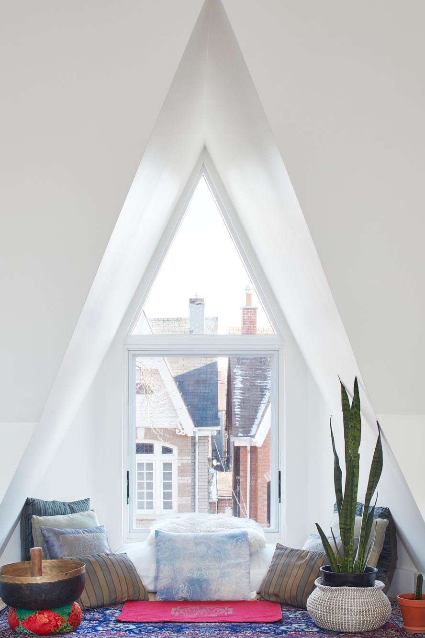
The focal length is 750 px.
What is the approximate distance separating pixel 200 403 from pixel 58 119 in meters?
3.00

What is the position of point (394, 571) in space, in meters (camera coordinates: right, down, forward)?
(1.05, 1.46, 4.39)

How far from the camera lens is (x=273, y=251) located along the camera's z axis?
4352 millimetres

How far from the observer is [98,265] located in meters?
3.09

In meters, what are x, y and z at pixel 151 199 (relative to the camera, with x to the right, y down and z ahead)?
(-0.31, -0.61, 3.83)

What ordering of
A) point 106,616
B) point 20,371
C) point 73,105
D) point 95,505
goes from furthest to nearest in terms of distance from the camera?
1. point 95,505
2. point 106,616
3. point 20,371
4. point 73,105

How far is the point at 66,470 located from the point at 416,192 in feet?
10.1

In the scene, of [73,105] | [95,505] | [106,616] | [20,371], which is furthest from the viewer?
[95,505]

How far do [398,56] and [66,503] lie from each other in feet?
11.0

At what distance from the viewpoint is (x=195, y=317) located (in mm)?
5410

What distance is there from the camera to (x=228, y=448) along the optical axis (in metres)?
5.46

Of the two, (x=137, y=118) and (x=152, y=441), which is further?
(x=152, y=441)

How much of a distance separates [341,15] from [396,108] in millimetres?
393

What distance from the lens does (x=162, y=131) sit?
3.18m

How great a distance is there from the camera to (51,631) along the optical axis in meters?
3.55

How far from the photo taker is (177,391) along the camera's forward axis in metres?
5.47

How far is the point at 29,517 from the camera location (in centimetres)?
447

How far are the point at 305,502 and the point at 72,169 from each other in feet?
10.6

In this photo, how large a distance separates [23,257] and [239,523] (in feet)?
8.64

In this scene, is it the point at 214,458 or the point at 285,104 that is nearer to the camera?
the point at 285,104

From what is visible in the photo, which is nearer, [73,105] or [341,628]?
[73,105]

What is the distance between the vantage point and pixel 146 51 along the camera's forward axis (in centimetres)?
278

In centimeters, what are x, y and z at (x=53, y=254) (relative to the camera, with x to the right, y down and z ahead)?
(-65, -26, 305)
